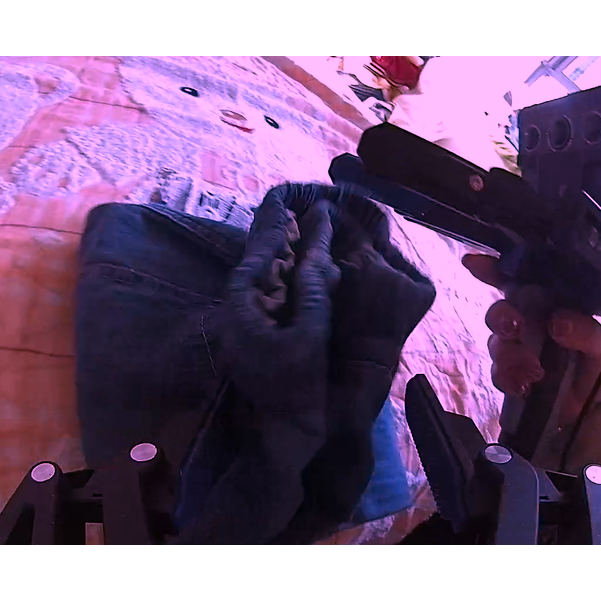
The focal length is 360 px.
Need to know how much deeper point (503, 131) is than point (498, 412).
~133.7 centimeters
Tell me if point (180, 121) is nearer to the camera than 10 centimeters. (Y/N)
N
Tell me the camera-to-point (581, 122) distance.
~12.5 centimeters
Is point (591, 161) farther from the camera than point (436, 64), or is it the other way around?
point (436, 64)
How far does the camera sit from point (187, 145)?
~29.1 centimeters
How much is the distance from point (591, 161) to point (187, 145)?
~30.3 centimeters
